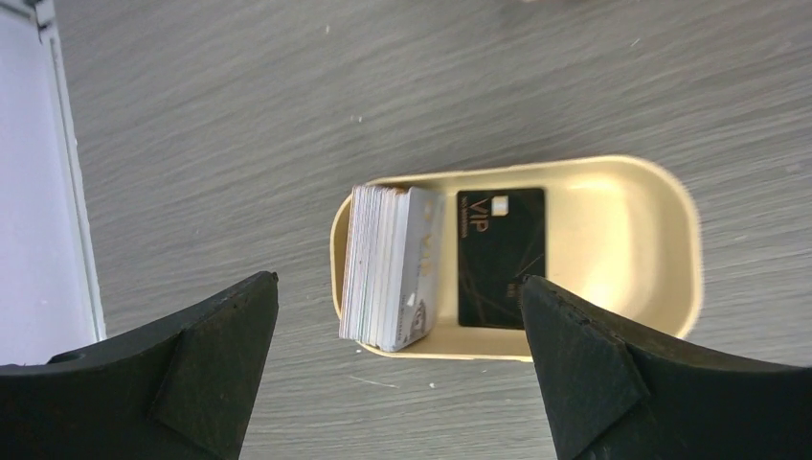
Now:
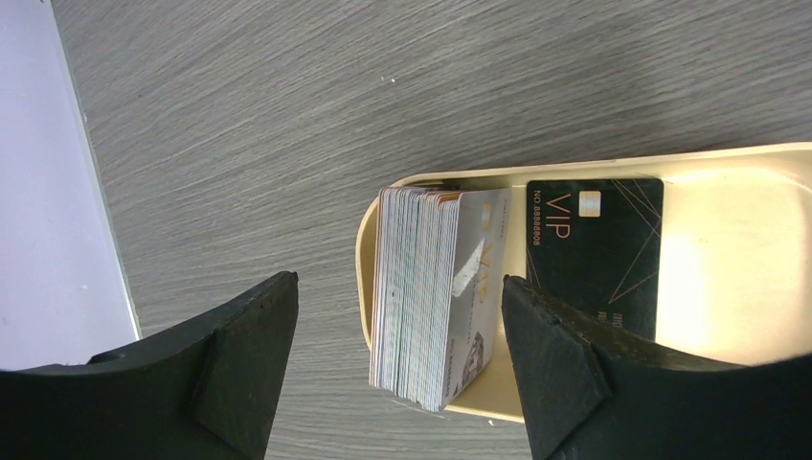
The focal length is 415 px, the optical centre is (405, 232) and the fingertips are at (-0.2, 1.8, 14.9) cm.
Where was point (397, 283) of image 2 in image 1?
[363, 256]
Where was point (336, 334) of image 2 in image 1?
[304, 323]
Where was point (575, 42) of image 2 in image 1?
[487, 98]
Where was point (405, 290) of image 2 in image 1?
[369, 261]
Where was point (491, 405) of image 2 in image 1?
[432, 351]
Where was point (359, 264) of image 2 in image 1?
[332, 249]
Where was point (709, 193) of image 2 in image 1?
[573, 198]
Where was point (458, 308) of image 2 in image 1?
[407, 277]
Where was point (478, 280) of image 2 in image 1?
[422, 258]
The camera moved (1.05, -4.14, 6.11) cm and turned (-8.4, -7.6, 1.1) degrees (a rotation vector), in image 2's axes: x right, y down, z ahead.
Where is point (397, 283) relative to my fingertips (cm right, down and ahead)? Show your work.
In image 1: (363, 256)
Lens distortion: small
With the camera's turn undone = (363, 256) rotated by (8.4, 7.6, -1.1) degrees = (418, 195)
Parallax in y = 195 - 283 = -88 px
Pixels from centre = 195 - 232 = -37 px
Depth = (focal length * move down - pixels from centre * move ahead) / parallax = (415 * (-4.14) - (-37) * 6.11) / (-88) = (-1718.1 - (-226.07)) / (-88) = -1492.03 / (-88) = 17.0 cm
Right of the camera = (x - centre x) * depth / focal length = (397 - 405) * 17.0 / 415 = -0.3 cm
Down from the camera = (y - centre y) * depth / focal length = (283 - 232) * 17.0 / 415 = 2.1 cm
From the fingertips = (right, down, depth) - fingertips = (-0.3, 2.1, 17.0) - (-0.2, 1.8, 14.9) = (-0.1, 0.3, 2.1) cm
Between the fingers? maybe
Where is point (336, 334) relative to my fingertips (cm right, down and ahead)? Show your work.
In image 1: (304, 323)
Lens distortion: small
With the camera's turn undone = (304, 323) rotated by (8.4, 7.6, -1.1) degrees = (363, 261)
Parallax in y = 261 - 334 = -73 px
Pixels from centre = 261 - 232 = 29 px
Depth = (focal length * move down - pixels from centre * move ahead) / parallax = (415 * (-4.14) - 29 * 6.11) / (-73) = (-1718.1 - 177.19) / (-73) = -1895.29 / (-73) = 26.0 cm
Right of the camera = (x - centre x) * depth / focal length = (336 - 405) * 26.0 / 415 = -4.3 cm
Down from the camera = (y - centre y) * depth / focal length = (334 - 232) * 26.0 / 415 = 6.4 cm
From the fingertips = (right, down, depth) - fingertips = (-4.3, 6.4, 26.0) - (-0.2, 1.8, 14.9) = (-4.1, 4.6, 11.1) cm
Between the fingers? no
